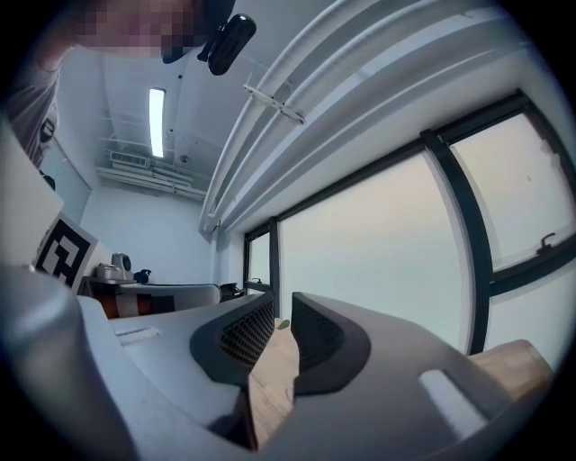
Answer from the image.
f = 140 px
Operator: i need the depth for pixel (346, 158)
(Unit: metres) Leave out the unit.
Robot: 0.767
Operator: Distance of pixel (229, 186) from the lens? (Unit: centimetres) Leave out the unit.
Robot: 135.0
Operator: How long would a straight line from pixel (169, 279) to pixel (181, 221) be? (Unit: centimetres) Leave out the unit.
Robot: 118.5
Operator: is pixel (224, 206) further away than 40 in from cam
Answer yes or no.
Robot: yes
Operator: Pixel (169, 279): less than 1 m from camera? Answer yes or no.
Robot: no
